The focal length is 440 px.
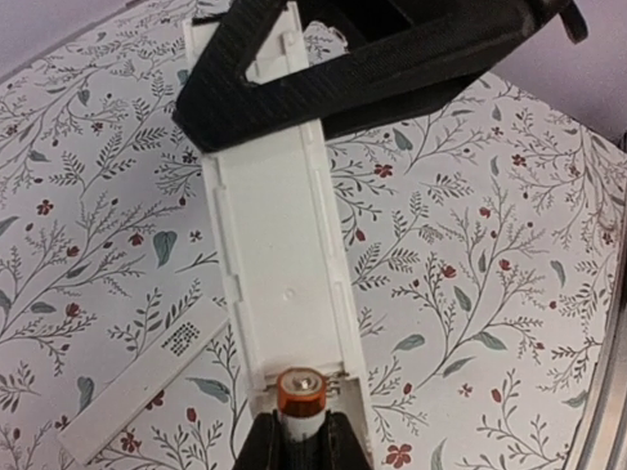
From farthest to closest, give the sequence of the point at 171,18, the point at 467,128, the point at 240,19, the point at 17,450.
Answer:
1. the point at 171,18
2. the point at 467,128
3. the point at 17,450
4. the point at 240,19

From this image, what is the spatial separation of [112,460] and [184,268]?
153 millimetres

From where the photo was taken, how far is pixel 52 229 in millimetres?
331

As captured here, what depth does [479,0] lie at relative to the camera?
0.266 ft

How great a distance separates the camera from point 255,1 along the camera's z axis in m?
0.089

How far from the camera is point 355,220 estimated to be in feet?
1.213

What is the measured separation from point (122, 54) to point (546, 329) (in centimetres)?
54.5

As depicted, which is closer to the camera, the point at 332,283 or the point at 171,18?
the point at 332,283

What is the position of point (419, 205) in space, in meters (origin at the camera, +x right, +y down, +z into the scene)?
(0.095, -0.026, 0.387)

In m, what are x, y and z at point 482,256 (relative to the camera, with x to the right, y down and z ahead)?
(0.146, 0.020, 0.362)

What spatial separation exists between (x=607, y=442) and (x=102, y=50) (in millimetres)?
674

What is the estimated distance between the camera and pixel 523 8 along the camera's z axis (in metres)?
0.080

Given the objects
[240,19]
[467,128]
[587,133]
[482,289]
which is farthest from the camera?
[587,133]

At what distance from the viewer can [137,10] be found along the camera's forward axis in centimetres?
54.1

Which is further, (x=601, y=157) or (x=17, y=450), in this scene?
(x=601, y=157)

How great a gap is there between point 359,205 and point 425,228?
0.199 ft

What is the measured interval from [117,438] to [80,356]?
6.7 centimetres

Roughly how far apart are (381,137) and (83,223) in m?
0.295

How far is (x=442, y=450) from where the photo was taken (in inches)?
10.62

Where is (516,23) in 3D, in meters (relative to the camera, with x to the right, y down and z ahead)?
(0.045, -0.045, 0.081)

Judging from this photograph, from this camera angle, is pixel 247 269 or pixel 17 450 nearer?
pixel 247 269

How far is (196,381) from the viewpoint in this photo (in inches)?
11.05

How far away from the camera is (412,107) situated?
0.131 metres
